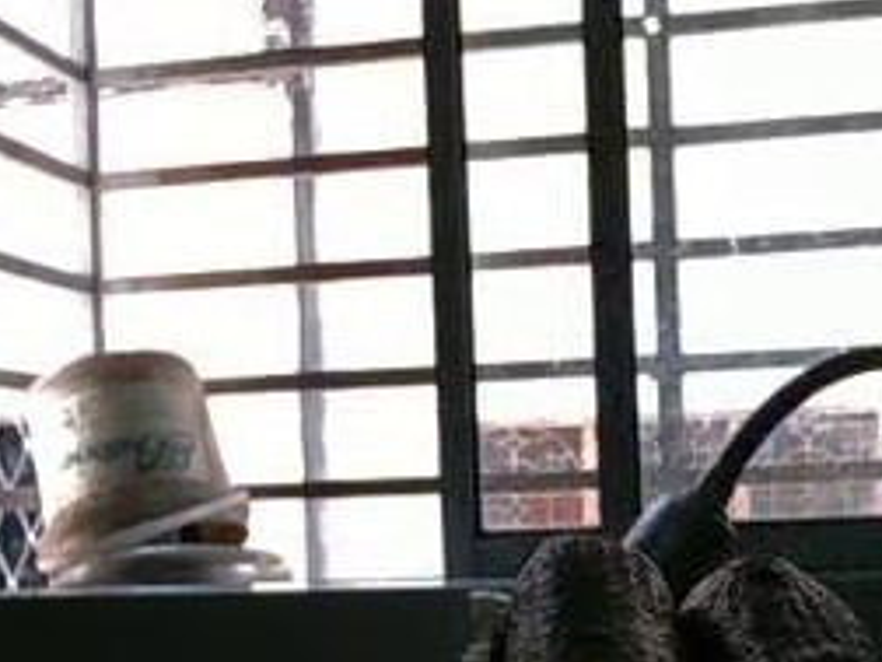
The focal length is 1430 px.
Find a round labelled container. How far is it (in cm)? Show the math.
Position in the image: (131, 460)
Opposite edges: (114, 356), (145, 542)
Span in pixels = √((145 - 114)² + (542 - 356)²) = 189 px
Physical span ≈ 15.7 cm
Distance from the camera = focal length · physical span / span in pixels = 1430 · 15.7 / 189 = 118.8 cm
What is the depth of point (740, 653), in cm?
8.7
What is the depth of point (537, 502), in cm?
97.6
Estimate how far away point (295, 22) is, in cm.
129.8
